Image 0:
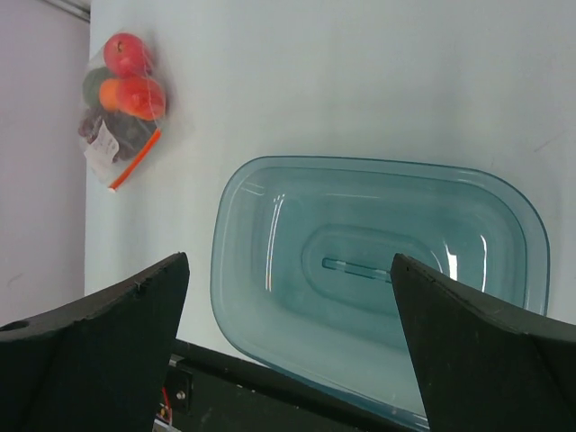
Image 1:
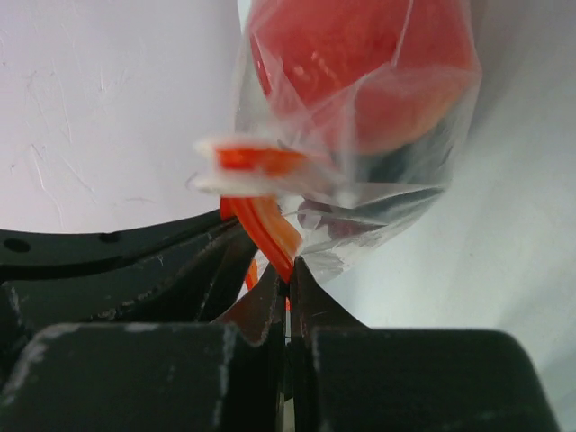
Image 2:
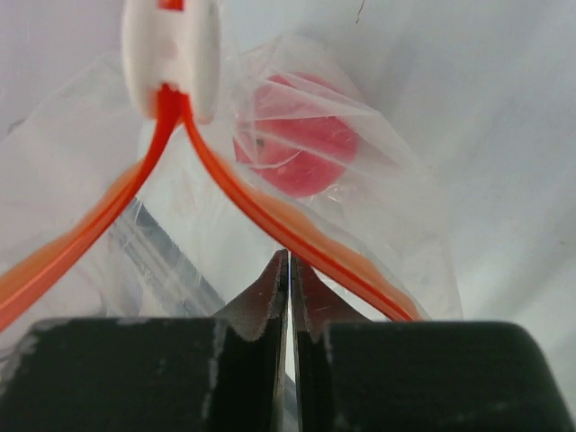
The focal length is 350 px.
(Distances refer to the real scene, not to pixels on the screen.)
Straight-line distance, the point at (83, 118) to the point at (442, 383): 0.50 metres.
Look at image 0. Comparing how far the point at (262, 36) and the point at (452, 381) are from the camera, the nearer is the point at (452, 381).
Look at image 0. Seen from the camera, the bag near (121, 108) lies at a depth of 0.62 metres.
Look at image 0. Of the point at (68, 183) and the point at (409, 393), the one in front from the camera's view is the point at (409, 393).
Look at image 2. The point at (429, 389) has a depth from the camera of 0.03 metres.
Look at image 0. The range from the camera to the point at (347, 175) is 0.43 metres.
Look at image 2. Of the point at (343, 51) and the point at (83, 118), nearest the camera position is the point at (343, 51).
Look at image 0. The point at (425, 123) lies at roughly 0.42 metres from the camera.
